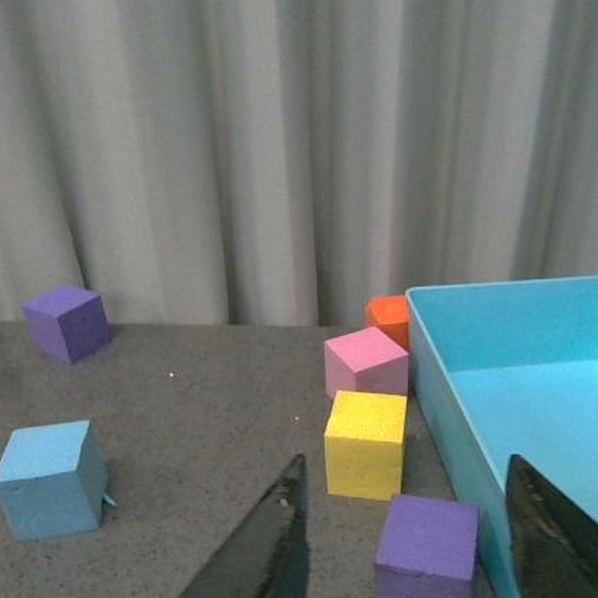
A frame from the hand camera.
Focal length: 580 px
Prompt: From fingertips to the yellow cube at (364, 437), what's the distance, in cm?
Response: 33.2 cm

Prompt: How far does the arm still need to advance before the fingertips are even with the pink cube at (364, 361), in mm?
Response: 369 mm

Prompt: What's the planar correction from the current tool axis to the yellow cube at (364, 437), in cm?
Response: right 0.4 cm, then down 20.8 cm

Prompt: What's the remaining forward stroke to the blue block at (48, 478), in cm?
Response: 22.6 cm

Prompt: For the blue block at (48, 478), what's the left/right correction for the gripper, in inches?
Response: left 8.6 in

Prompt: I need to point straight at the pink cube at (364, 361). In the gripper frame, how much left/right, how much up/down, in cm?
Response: right 0.7 cm, then down 21.1 cm

